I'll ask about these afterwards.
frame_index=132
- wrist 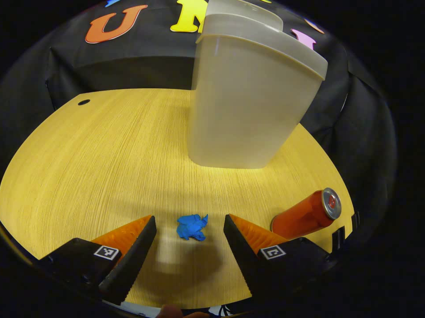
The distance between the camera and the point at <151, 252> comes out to 12.6 cm.
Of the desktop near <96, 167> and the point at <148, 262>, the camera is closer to the point at <148, 262>.
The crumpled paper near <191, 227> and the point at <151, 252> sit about 6.5 cm from each other.
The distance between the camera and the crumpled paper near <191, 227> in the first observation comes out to 15.0 cm.
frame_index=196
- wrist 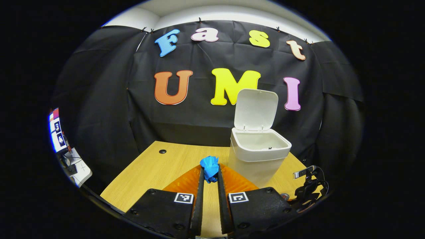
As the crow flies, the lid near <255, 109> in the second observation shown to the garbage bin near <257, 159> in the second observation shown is 23.7 cm.
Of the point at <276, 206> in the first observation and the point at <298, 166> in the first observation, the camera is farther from the point at <298, 166> in the first observation.
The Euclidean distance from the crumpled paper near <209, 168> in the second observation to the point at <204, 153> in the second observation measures 62.1 cm.
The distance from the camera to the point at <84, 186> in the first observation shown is 15.3 cm.
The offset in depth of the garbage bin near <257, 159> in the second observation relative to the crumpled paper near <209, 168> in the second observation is 14.7 cm.
